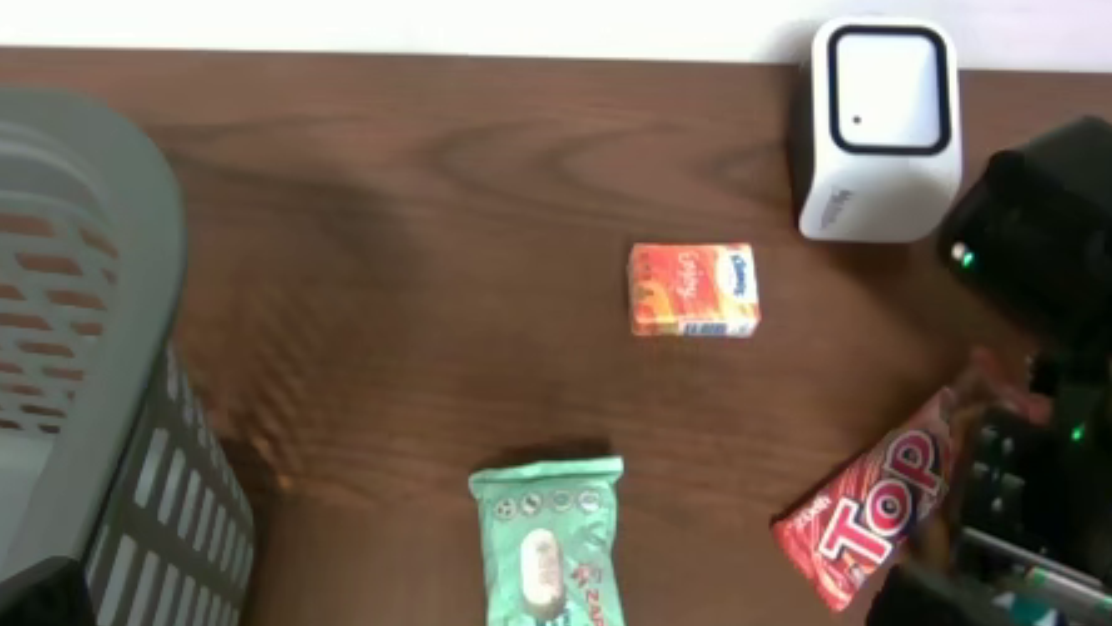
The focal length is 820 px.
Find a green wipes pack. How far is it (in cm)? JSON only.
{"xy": [549, 582], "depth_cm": 40.8}
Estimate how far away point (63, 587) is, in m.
0.093
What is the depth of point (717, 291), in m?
0.491
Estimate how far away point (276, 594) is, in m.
0.444
